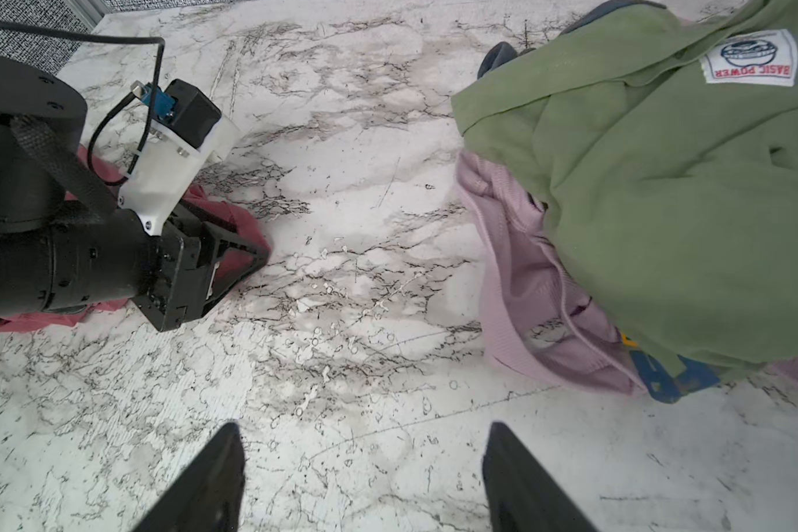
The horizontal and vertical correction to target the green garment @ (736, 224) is 16 centimeters right and 1 centimeter up.
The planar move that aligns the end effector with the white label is 21 centimeters right and 7 centimeters up.
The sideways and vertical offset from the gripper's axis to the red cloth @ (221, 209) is 12 centimeters left and 6 centimeters down.
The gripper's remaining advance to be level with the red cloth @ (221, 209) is 25 centimeters.
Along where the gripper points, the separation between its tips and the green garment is 9 centimeters.
